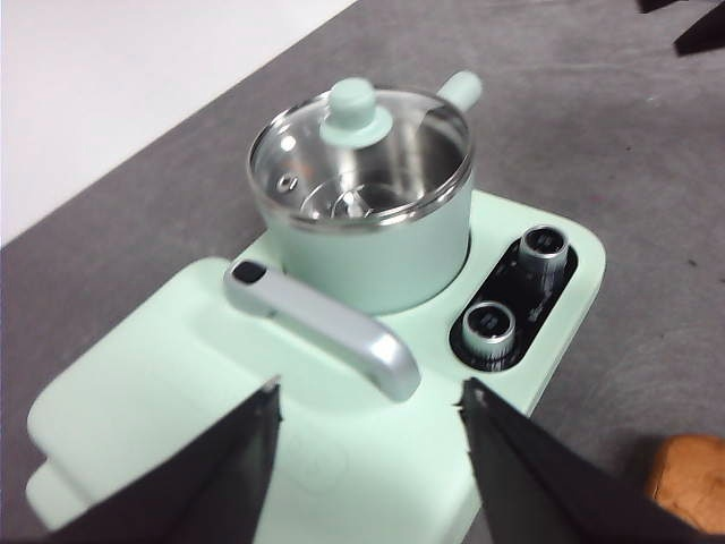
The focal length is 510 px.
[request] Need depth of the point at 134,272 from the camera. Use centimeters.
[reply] 52.1 centimeters from the camera.
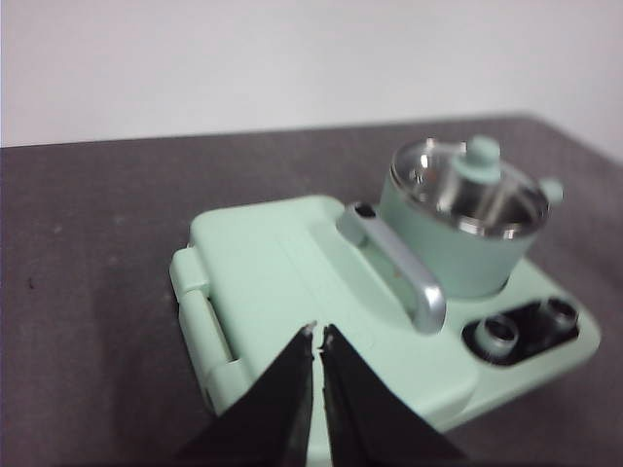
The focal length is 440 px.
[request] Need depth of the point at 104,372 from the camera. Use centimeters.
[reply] 37.6 centimeters from the camera.
